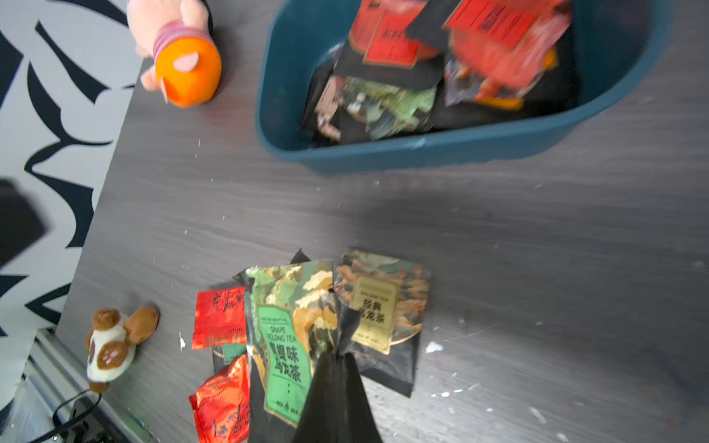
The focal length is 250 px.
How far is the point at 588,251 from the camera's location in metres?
0.155

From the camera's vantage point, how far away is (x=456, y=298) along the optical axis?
18.1 cm

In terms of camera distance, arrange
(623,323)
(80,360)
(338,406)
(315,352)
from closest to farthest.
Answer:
(338,406), (315,352), (623,323), (80,360)

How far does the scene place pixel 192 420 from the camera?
264 millimetres

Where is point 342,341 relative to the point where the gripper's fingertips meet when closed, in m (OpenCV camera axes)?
(-0.001, -0.003, 0.013)

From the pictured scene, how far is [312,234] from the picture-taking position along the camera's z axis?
24.3 centimetres

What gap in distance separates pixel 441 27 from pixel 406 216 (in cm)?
12.4

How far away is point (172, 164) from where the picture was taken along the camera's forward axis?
1.219 ft

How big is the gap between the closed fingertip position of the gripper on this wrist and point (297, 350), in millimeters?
32

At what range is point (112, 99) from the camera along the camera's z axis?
0.491 metres

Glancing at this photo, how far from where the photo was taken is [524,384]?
156 mm

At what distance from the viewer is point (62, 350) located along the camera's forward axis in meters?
0.405

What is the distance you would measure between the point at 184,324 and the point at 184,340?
0.053 ft

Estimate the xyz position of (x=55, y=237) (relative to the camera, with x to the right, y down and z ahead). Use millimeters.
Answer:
(-542, 26, 464)

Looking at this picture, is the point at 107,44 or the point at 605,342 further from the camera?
the point at 107,44

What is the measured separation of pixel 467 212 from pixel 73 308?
0.627 metres

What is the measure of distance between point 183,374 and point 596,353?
369 mm

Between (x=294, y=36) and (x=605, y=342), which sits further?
(x=294, y=36)

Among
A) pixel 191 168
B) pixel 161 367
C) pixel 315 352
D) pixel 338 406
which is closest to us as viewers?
pixel 338 406

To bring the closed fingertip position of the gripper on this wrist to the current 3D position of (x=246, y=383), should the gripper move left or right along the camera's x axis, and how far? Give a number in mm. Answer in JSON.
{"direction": "left", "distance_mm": 87}

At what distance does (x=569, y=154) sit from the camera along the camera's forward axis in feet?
0.552

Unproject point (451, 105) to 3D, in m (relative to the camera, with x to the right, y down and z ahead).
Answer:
(0.072, -0.075, 0.168)

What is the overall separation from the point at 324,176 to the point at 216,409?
22.4 cm

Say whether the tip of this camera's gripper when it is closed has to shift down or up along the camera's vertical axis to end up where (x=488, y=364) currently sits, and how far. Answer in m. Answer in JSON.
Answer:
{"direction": "down", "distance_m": 0.038}

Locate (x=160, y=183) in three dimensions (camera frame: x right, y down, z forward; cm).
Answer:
(-27.8, -5.6, 37.5)

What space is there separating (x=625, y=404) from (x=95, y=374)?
1.565 feet

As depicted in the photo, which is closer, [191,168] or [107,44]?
[191,168]
